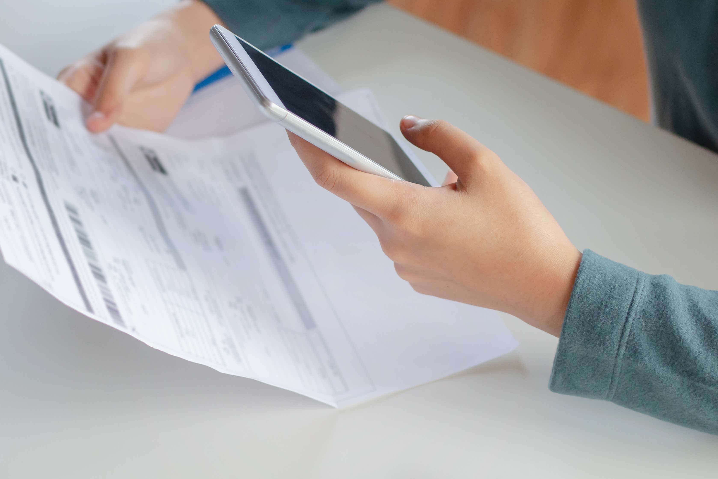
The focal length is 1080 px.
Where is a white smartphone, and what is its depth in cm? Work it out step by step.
Location: (314, 112)
Opposite edges: (210, 38), (432, 185)
Size in pixels = sqrt((432 - 210)^2 + (185 - 38)^2) = 266 px
Real size ≈ 13.6 cm
Depth = focal length * real size / size in pixels = 1080 * 13.6 / 266 = 55.2 cm
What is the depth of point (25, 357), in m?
0.604
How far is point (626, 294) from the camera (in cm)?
57.0
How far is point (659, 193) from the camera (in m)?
0.708
